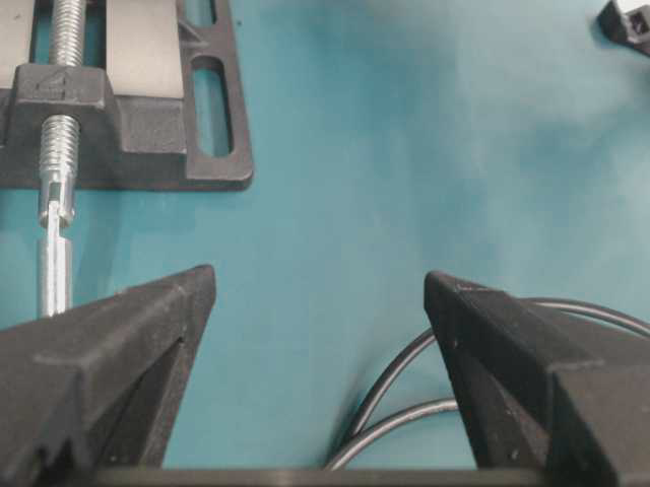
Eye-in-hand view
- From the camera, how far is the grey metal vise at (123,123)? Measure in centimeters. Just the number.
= 27.9
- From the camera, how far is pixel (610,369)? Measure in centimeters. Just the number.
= 9.1
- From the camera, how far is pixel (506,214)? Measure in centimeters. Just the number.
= 34.9
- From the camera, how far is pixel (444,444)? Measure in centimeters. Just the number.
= 26.7
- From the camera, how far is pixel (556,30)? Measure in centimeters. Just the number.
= 46.7
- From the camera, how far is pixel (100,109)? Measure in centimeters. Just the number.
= 25.2
